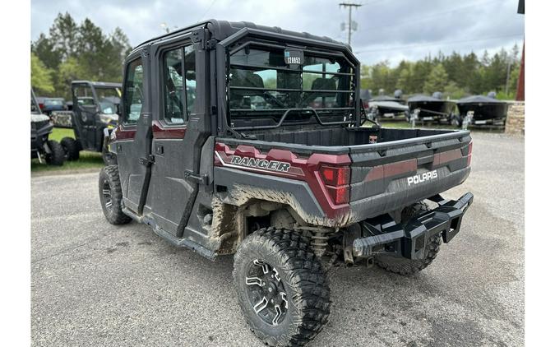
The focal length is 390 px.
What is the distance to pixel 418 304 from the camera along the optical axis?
3322 millimetres

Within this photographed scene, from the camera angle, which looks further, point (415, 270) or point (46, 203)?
point (46, 203)

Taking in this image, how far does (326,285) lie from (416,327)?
925 mm

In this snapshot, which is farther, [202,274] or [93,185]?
[93,185]

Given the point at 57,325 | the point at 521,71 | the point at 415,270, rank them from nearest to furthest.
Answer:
1. the point at 57,325
2. the point at 415,270
3. the point at 521,71

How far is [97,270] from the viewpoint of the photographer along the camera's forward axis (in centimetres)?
400

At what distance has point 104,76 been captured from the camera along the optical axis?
2167 inches

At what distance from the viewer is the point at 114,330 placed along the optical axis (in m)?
2.97

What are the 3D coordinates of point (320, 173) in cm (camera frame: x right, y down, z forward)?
(26, 0, 237)

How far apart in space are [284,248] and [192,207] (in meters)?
1.19

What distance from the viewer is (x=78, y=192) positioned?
7395 millimetres

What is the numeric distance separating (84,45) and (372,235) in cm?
6294

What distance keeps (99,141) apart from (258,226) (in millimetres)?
7968

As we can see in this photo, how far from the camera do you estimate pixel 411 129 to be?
13.1 feet

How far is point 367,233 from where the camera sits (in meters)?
2.84

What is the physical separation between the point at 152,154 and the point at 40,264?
1.75 meters

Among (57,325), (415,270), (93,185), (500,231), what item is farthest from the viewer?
(93,185)

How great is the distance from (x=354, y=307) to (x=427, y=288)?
81cm

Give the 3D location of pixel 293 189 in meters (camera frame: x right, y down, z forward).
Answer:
(0.11, 0.10, 2.50)

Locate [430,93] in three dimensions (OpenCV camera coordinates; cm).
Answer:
(2704, -1417, 6881)

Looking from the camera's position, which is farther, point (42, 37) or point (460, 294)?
point (42, 37)

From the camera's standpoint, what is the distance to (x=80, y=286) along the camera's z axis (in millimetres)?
3676

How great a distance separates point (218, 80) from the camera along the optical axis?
312 cm
